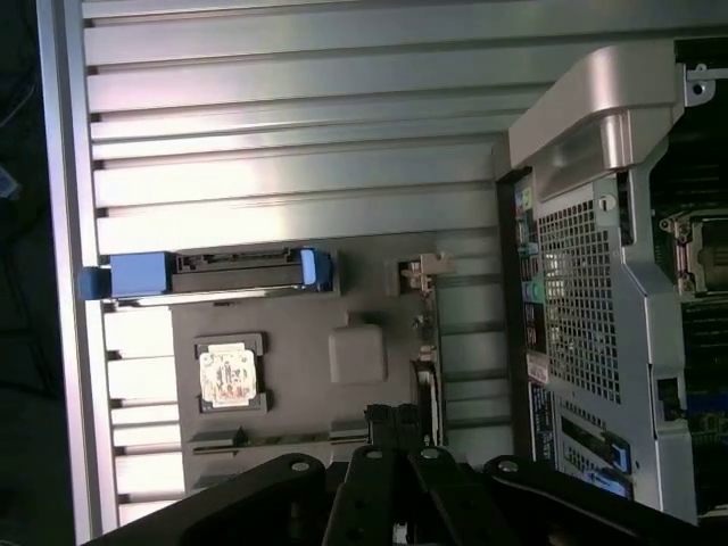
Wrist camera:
Side to side, the width of the square silver processor chip is about 1.7 inches.
